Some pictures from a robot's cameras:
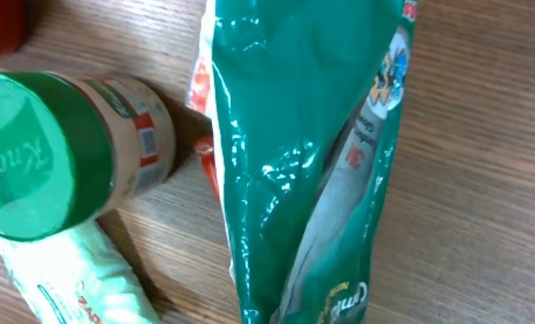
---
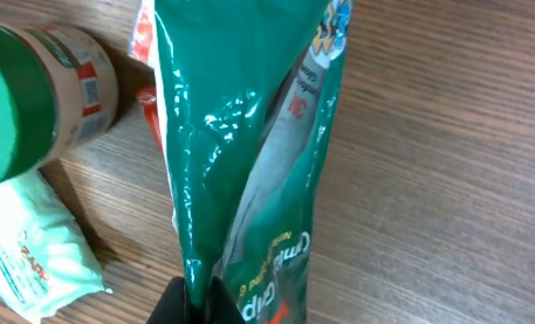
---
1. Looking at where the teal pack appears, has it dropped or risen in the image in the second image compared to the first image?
risen
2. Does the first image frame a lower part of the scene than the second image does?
no
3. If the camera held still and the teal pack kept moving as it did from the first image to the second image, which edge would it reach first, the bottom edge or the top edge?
the top edge
